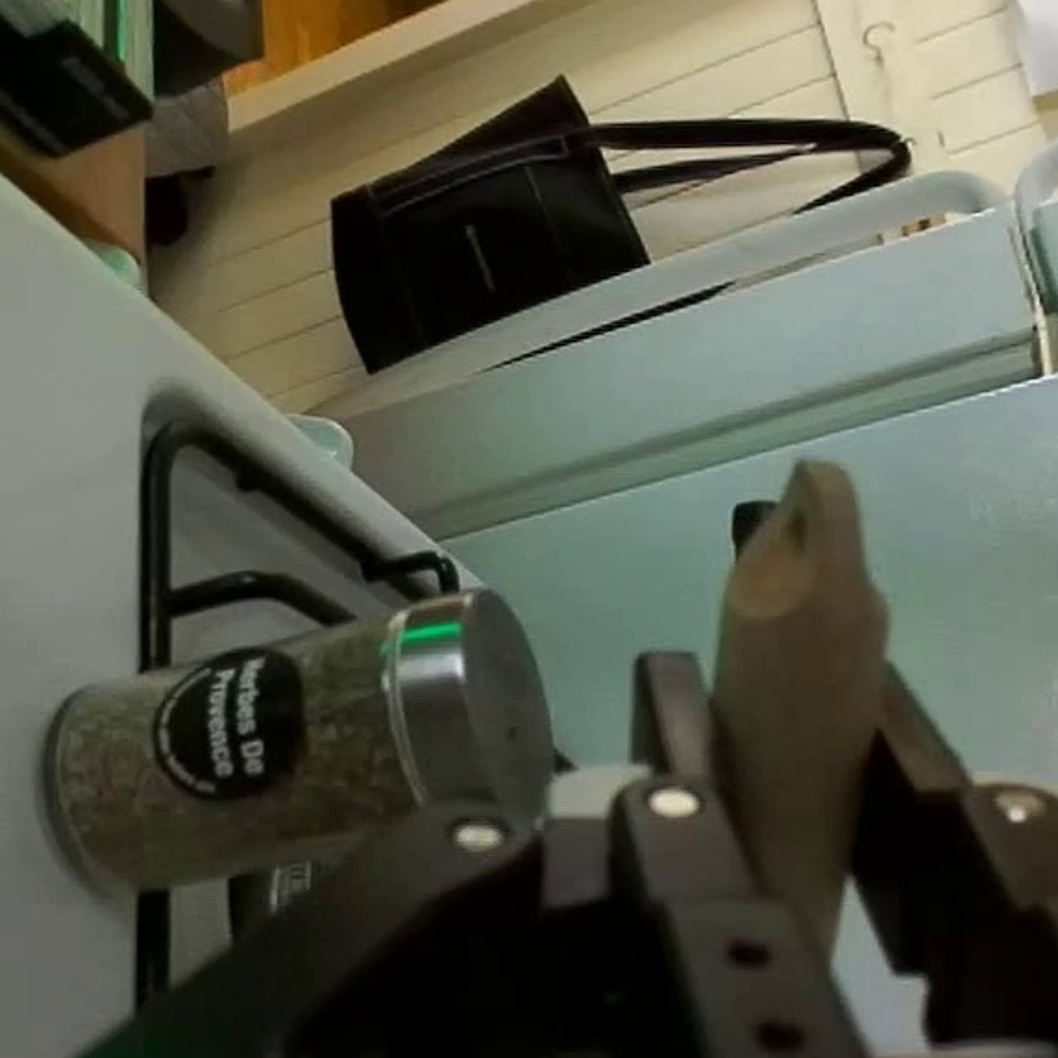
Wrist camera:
Q1. Check the length of the small spice jar. Measure in centimetres. Tell me briefly.
A1. Approximately 9.5 centimeters.

Q2. between the small spice jar and the black bag which is further from camera
Tell me briefly.
A2. I think the black bag.

Q3. With the gripper opened to 5 centimeters, will the small spice jar fit between the fingers?
A3. Yes.

